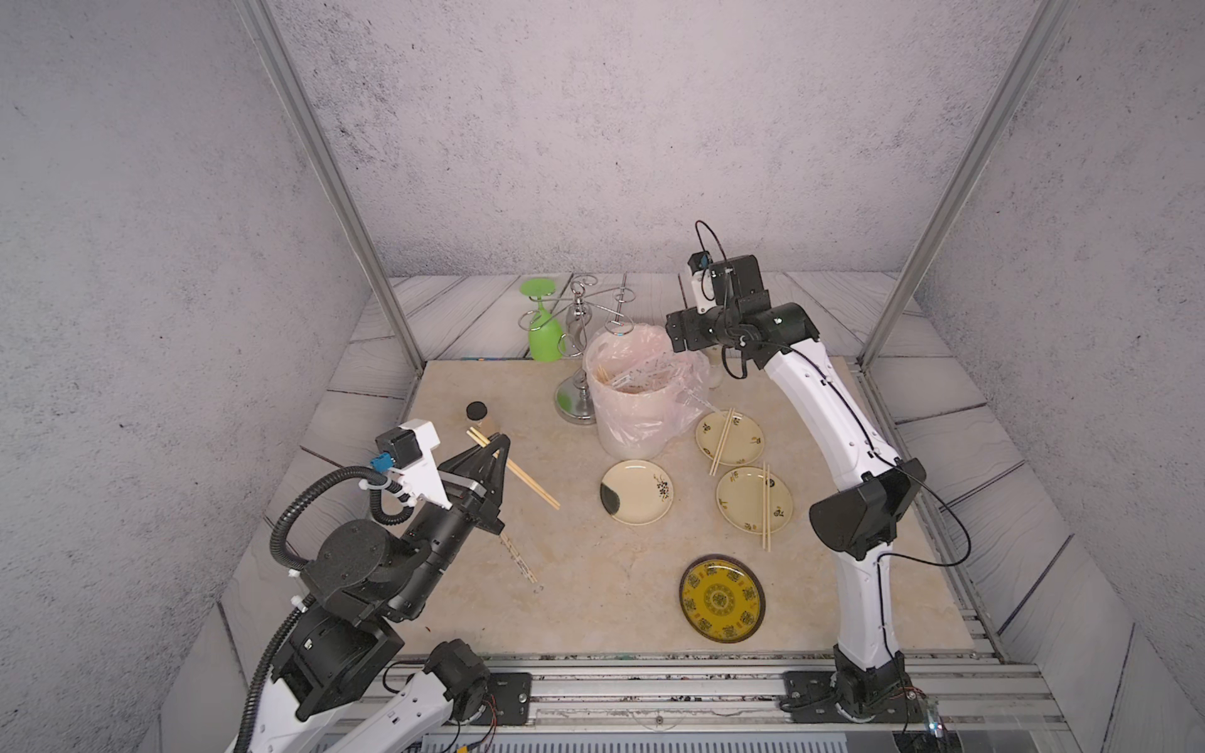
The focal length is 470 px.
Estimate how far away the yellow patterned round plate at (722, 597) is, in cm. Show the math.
Edges: (693, 626), (751, 568)
True size ≈ 14.8 cm
Apparent size = √((751 - 693)² + (626 - 568)²) = 82 px
Distance from the camera = focal length × true size / apparent size = 470 × 14.8 / 82 = 84.8 cm
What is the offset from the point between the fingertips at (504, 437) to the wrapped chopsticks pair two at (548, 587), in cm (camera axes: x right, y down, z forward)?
0.7, 30.2, 30.9
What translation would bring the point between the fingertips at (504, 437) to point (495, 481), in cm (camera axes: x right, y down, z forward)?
-0.6, 4.9, -2.1
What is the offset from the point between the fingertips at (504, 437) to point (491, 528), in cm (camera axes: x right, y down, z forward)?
0.1, 9.0, -6.3
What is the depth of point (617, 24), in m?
0.739
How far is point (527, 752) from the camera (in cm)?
70.8
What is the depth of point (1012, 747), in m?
0.709
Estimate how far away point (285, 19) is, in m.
0.728
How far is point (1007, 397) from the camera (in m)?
0.830
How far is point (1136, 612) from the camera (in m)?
0.624
